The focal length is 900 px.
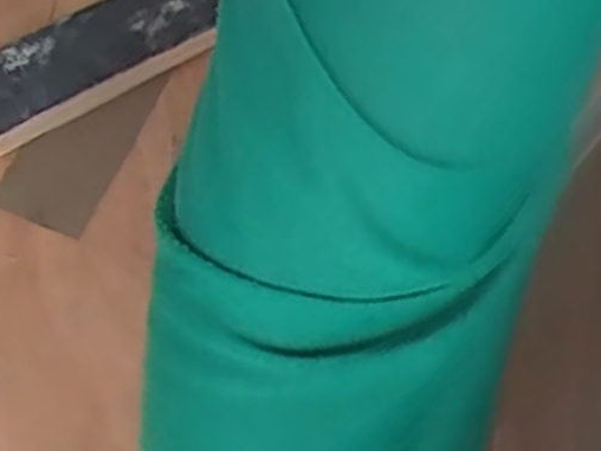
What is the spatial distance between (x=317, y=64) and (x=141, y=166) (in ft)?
1.20

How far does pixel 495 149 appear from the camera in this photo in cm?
20.8

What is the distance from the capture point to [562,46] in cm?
19.9

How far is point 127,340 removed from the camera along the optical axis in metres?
0.49

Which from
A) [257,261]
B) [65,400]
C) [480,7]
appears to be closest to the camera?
[480,7]

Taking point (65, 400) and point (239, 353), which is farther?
point (65, 400)

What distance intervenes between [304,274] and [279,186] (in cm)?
2.3

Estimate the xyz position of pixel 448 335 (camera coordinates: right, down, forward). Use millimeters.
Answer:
(39, 29, 238)

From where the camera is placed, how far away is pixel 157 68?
1.893 ft

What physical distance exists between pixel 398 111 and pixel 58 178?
39.8 centimetres

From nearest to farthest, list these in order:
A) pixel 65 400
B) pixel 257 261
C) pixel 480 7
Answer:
1. pixel 480 7
2. pixel 257 261
3. pixel 65 400

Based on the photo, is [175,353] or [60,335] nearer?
[175,353]

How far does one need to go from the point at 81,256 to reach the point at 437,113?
0.37m

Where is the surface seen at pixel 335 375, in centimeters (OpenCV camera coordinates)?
(0.9, 3.8, 23.1)

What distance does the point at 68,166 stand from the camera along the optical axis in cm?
56.0

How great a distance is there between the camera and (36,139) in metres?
0.55

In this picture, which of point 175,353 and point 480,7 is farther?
point 175,353

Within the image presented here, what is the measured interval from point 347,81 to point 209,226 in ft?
0.19

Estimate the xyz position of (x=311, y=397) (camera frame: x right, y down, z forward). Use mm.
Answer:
(3, 44, 231)

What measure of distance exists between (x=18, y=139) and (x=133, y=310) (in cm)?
13.3

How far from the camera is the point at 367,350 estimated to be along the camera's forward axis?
232 millimetres

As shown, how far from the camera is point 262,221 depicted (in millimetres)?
220

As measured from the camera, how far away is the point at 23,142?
549mm
